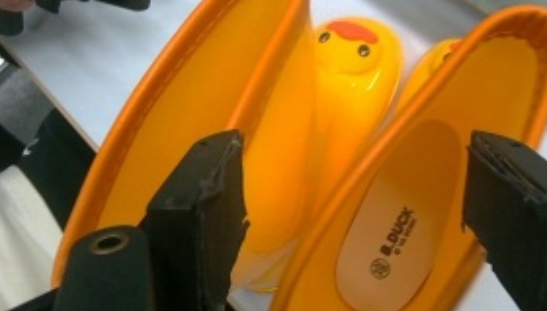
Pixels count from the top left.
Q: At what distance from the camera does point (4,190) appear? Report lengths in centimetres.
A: 45
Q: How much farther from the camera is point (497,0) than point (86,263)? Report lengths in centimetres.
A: 25
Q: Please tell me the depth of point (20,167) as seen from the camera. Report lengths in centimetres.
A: 47
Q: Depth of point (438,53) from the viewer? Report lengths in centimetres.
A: 27
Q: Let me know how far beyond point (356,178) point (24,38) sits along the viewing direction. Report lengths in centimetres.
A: 30
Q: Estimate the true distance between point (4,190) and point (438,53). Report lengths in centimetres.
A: 43
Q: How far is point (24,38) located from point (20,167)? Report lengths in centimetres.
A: 14
